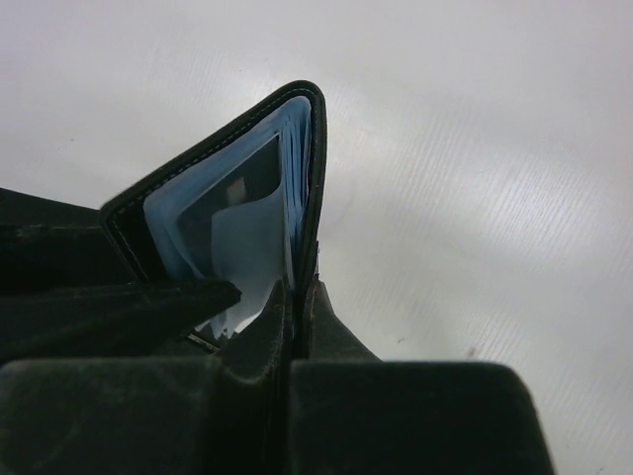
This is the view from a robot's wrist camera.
pixel 56,417 depth from viewpoint: 3 centimetres
pixel 374,175 distance from viewpoint: 35 centimetres
depth at pixel 615,146: 31 centimetres
estimated depth of pixel 87,304: 12 centimetres
farther item, pixel 347,188 vs pixel 158,274: pixel 347,188
